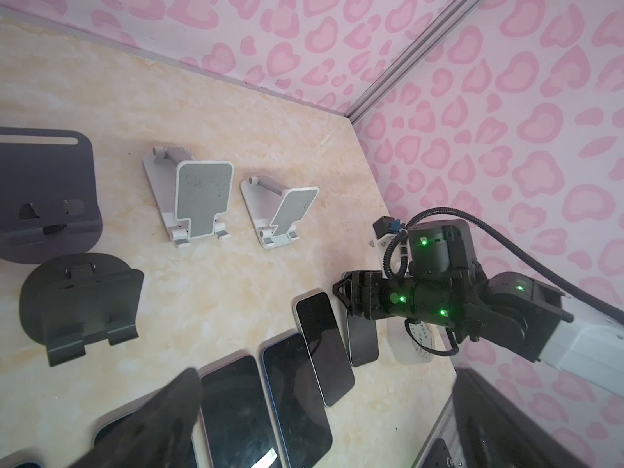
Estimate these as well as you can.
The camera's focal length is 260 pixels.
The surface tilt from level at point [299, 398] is 1 degree.
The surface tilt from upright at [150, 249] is 90 degrees.
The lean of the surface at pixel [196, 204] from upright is 33 degrees.
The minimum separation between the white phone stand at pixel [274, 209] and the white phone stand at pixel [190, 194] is 51 millimetres.
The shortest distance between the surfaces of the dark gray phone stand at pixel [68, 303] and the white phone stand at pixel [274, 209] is 161 millimetres.
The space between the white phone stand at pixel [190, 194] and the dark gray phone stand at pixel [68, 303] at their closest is 49 millimetres.
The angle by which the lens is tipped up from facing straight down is 46 degrees.
